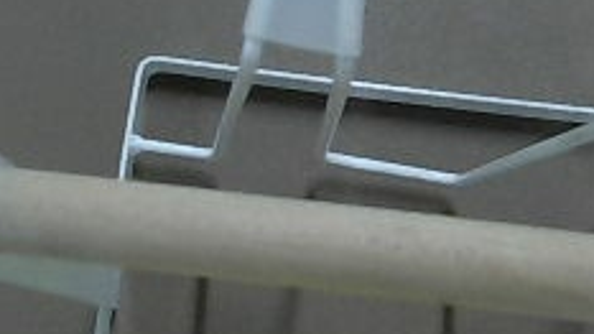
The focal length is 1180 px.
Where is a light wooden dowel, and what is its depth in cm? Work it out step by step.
Position in the image: (235, 235)
Opposite edges: (539, 315), (548, 231)
Size in pixels = sqrt((548 - 539)^2 + (315 - 231)^2) = 84 px
True size ≈ 1.3 cm
Depth = focal length * true size / size in pixels = 1180 * 1.3 / 84 = 18.3 cm
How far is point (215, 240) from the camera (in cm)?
18.0
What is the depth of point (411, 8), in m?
0.369
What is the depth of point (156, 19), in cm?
36.9
